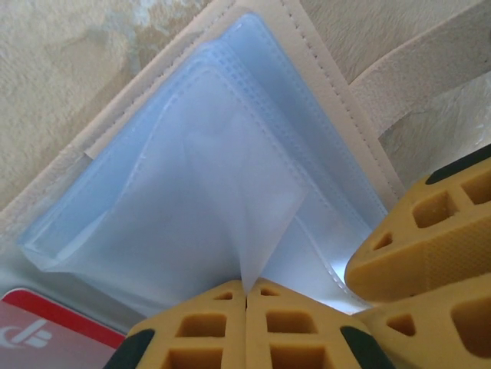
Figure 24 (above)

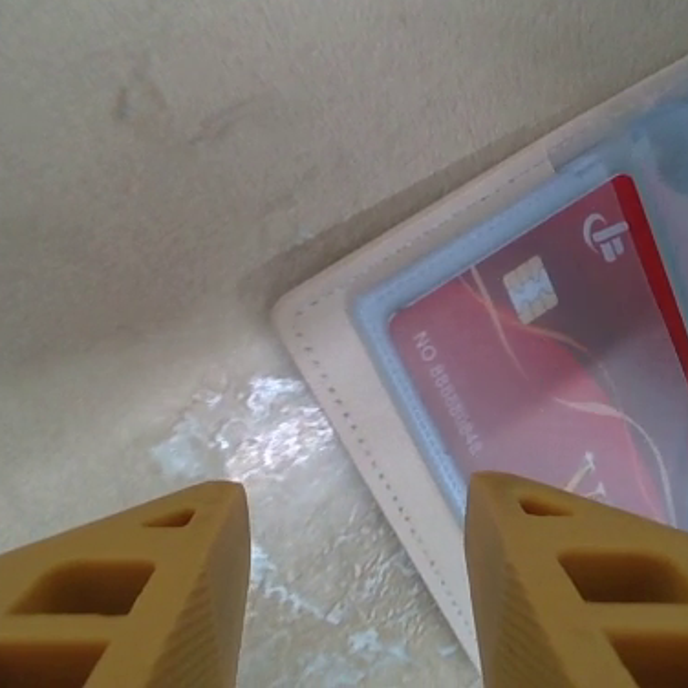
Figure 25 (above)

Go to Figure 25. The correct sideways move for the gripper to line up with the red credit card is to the right.
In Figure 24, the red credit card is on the left.
